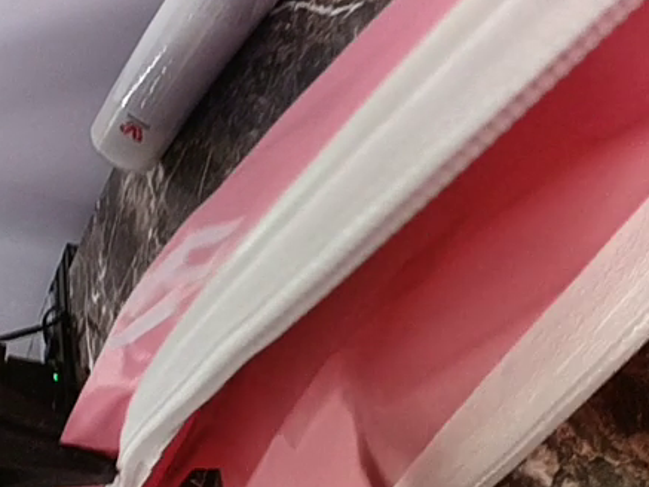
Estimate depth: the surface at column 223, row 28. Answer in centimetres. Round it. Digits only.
32
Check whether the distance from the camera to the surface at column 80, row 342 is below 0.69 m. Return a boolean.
true
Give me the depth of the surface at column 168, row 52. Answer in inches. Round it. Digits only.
13
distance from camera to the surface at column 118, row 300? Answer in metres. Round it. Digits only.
0.41
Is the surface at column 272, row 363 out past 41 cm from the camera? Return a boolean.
false
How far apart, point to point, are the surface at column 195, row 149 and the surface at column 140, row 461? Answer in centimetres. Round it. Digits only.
28
